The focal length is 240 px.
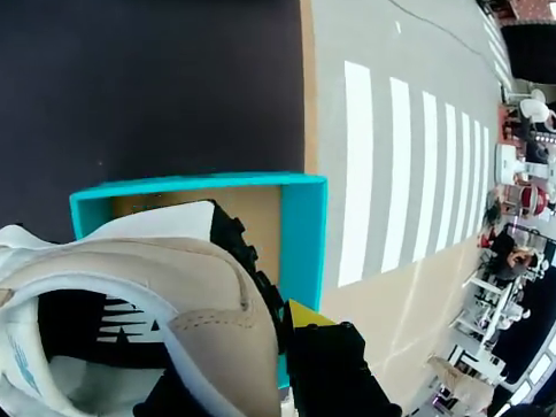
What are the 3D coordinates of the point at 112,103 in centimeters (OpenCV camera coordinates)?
(-25.6, -16.5, 28.6)

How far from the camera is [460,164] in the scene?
2.000m

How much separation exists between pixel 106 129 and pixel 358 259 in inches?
64.46

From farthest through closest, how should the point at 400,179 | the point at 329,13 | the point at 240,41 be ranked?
the point at 400,179 > the point at 329,13 > the point at 240,41

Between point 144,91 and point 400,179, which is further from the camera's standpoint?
point 400,179

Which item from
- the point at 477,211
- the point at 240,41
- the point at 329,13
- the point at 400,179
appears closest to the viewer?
the point at 240,41

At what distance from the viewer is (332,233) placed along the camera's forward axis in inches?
57.73

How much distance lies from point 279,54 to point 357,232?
4.480ft

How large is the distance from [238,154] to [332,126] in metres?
1.072

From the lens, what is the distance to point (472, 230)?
2.476 metres

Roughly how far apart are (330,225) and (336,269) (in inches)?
12.80

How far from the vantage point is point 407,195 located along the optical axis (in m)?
1.693

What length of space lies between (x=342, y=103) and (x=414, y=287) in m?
1.873

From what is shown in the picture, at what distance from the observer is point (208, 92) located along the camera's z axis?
1.125 ft

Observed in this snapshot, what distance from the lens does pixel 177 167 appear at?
34.9cm

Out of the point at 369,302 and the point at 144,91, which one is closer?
the point at 144,91

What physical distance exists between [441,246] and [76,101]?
112.15 inches

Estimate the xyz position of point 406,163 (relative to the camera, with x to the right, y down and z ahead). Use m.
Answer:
(0.964, -0.338, 1.620)

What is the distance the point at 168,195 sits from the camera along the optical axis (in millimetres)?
353

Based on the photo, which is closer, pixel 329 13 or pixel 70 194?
pixel 70 194

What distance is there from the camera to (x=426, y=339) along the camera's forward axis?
265.0cm

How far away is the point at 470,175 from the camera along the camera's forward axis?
215.8 cm

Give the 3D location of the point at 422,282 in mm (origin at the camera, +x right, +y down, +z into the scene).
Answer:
(1500, 750, 2107)
